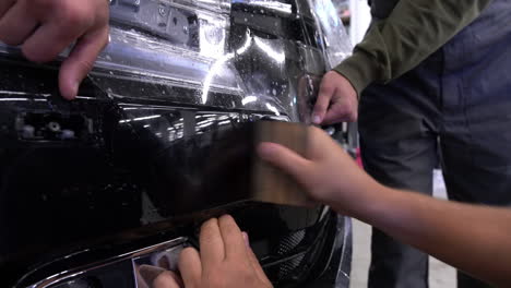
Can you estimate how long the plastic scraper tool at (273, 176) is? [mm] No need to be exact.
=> 98 mm
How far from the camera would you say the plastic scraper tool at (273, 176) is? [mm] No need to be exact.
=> 630 mm
